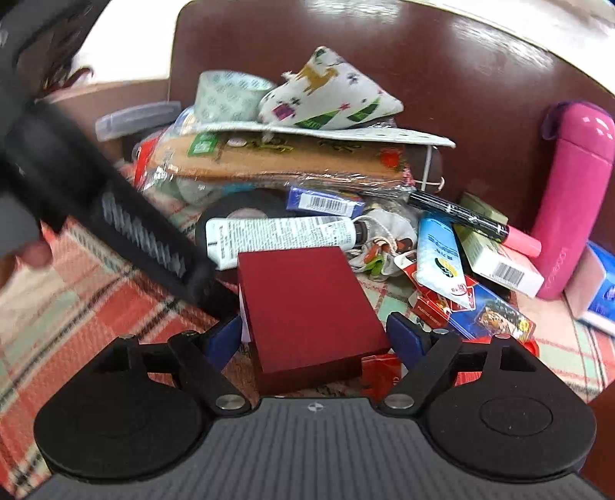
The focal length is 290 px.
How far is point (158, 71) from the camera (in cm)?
37.9
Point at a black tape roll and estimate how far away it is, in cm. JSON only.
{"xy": [246, 204], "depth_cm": 22.1}
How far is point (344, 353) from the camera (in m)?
0.12
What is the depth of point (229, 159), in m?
0.21
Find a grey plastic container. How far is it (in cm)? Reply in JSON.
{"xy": [135, 115], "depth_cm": 29.7}
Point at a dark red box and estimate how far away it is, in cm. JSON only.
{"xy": [304, 308], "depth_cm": 12.9}
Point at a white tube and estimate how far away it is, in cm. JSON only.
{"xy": [277, 235], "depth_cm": 19.0}
